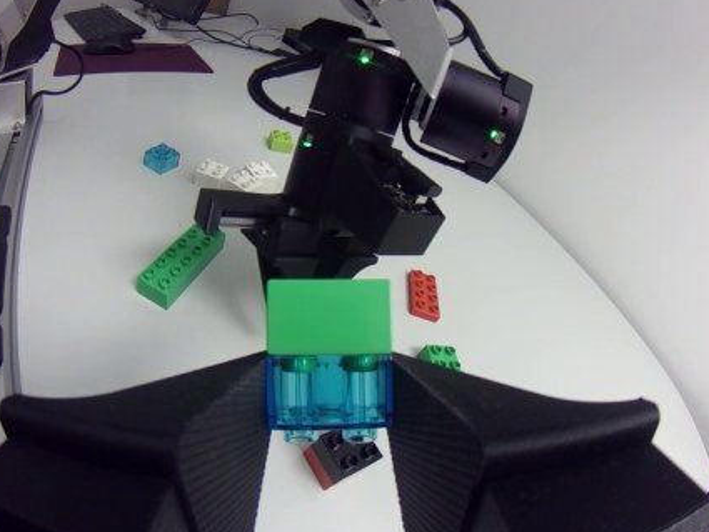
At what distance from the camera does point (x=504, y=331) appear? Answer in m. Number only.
0.428
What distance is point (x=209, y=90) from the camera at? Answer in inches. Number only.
24.4
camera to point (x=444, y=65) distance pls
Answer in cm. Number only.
18.4
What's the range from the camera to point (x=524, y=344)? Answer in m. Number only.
0.426
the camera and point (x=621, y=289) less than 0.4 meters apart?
Nope.
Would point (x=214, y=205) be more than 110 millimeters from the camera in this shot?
Yep.
